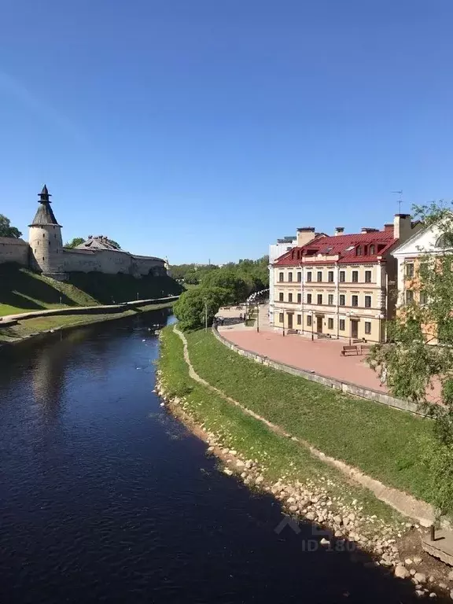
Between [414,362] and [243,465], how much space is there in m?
11.6

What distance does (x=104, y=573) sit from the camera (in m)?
14.3

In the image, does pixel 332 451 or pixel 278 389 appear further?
pixel 278 389

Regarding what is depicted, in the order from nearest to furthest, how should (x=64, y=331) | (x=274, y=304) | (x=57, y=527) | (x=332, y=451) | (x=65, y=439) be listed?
(x=57, y=527), (x=332, y=451), (x=65, y=439), (x=274, y=304), (x=64, y=331)

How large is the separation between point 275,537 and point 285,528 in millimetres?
690

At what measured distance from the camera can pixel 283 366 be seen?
29.0 m

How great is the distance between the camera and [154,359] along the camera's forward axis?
148 feet

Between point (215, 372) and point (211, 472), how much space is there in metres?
13.0

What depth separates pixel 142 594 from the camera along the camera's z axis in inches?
531

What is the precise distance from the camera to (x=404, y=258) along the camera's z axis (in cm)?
3378

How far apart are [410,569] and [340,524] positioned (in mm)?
2854

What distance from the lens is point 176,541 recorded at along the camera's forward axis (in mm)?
15953

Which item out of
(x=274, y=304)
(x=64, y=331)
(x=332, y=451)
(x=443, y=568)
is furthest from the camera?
(x=64, y=331)

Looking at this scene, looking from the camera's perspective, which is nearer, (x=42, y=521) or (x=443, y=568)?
(x=443, y=568)

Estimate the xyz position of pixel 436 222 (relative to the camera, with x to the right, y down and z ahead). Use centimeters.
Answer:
(559, -212, 1240)

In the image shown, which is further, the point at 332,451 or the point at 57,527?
the point at 332,451

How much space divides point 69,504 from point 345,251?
30.6 meters

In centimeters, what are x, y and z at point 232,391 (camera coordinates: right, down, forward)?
(37, 567, 2964)

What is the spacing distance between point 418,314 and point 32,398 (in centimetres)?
2701

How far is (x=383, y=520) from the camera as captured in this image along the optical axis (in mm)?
16203

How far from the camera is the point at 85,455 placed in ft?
73.5

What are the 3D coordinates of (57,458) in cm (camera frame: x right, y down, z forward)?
(-796, 736, 2200)

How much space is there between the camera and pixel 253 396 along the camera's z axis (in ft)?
91.2
